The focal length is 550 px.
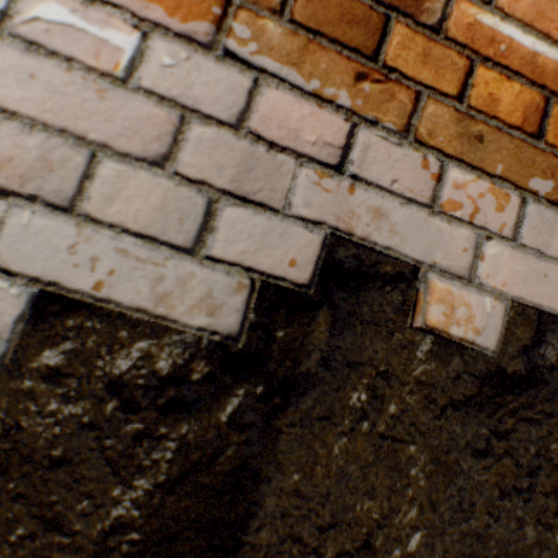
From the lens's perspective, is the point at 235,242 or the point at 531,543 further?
the point at 531,543

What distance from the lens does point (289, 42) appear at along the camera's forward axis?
2.61 feet

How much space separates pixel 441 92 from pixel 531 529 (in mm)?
696

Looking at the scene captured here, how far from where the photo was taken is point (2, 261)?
0.71m

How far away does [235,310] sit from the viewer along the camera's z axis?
0.72m

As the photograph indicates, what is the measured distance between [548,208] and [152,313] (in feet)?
2.12

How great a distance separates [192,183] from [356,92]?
28 cm

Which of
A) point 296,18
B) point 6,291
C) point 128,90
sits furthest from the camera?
point 296,18

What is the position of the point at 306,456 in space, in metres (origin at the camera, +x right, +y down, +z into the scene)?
(0.04, 0.24, 0.77)

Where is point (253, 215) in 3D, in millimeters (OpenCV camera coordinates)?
(-31, -90, 764)

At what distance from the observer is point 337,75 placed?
81 cm

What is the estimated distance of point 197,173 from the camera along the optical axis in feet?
2.50

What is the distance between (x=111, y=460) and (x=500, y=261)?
608mm

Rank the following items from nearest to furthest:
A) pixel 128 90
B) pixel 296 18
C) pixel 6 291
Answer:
1. pixel 6 291
2. pixel 128 90
3. pixel 296 18

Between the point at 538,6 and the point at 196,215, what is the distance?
2.26ft

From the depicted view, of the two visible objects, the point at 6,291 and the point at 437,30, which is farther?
the point at 437,30

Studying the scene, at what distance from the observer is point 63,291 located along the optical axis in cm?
70

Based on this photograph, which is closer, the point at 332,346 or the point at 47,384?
the point at 47,384

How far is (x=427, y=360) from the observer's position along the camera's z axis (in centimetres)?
81

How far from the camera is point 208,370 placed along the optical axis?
2.45ft

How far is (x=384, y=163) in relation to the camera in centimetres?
82

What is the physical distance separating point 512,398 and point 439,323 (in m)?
0.19

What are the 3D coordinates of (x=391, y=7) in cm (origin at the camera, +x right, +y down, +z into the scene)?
(18, -43, 83)
